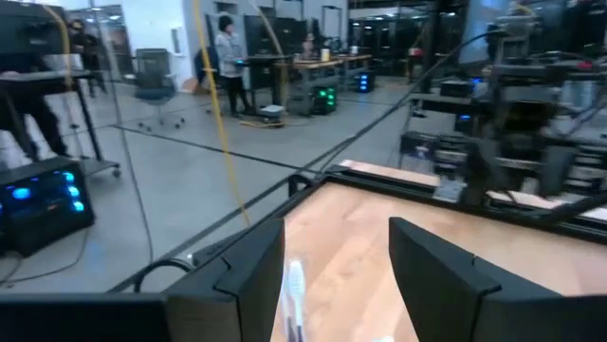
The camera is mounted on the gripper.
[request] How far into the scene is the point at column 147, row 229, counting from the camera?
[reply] 216.8 cm
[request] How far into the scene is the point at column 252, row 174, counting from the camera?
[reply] 303.6 cm
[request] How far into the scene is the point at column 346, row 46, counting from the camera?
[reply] 570.1 cm
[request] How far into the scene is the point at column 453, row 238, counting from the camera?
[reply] 60.7 cm
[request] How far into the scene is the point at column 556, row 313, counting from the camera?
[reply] 4.2 cm
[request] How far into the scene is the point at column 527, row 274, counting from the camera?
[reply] 51.5 cm
